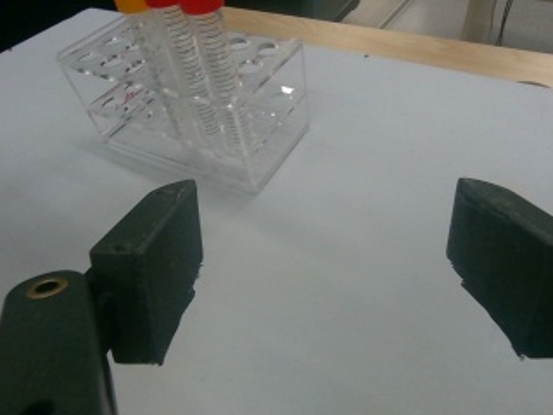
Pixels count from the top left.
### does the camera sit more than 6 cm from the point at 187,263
yes

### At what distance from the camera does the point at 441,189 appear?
24.2 cm

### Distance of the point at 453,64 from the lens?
37.3 cm

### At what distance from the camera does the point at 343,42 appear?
43.0 cm

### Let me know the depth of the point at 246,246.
23.2 cm

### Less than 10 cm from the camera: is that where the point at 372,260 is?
no

